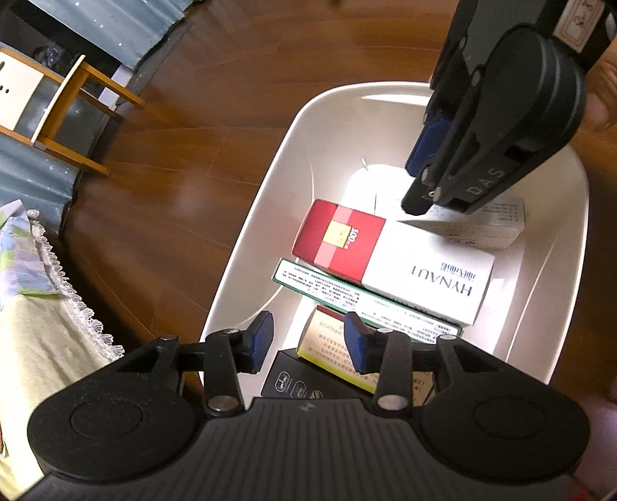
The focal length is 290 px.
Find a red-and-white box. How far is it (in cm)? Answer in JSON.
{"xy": [435, 275], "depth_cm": 16.0}
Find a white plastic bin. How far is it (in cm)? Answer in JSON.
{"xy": [350, 126], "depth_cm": 25.1}
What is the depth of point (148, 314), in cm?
67.4
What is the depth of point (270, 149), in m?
0.616
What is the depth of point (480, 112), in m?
0.081
